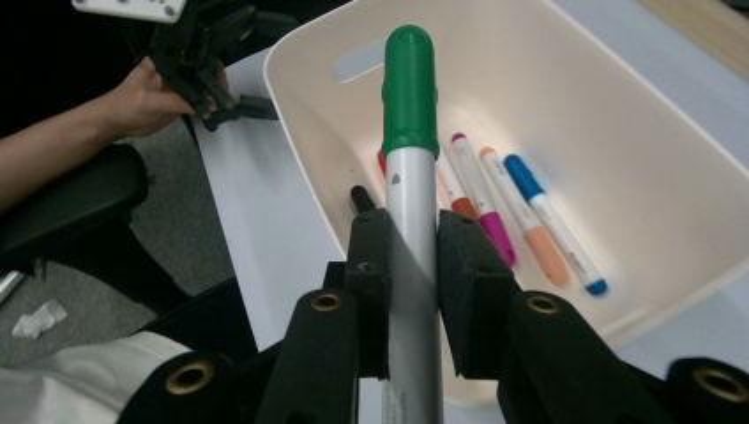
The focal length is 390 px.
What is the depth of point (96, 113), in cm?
37.0
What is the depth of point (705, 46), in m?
0.373
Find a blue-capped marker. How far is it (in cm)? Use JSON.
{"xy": [582, 264], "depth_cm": 28.7}
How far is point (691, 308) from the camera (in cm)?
28.3
